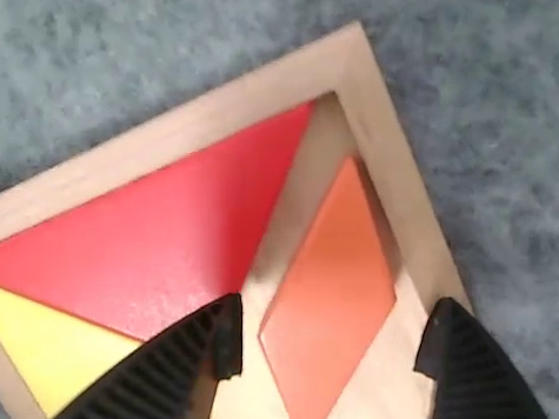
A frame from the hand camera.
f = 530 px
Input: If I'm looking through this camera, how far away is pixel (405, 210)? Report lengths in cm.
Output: roughly 12.1 cm
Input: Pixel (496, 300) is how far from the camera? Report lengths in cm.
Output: roughly 12.6 cm
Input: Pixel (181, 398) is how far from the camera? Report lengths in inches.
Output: roughly 3.6 in
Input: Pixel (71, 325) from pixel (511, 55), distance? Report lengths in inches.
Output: roughly 5.0 in
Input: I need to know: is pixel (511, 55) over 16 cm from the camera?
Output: no
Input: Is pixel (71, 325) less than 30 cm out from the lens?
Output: yes
